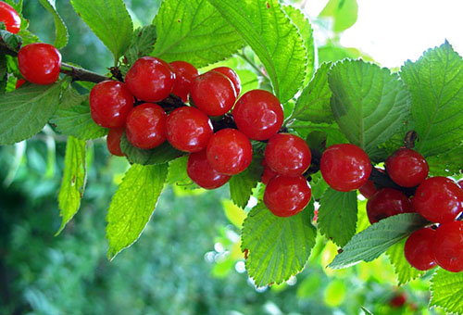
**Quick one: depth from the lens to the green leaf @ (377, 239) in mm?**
155

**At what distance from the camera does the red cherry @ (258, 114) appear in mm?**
155

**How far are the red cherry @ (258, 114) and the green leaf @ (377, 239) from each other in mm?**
42

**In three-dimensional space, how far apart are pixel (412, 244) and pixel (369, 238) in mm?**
22

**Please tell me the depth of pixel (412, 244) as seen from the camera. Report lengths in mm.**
169

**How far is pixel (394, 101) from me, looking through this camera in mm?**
150

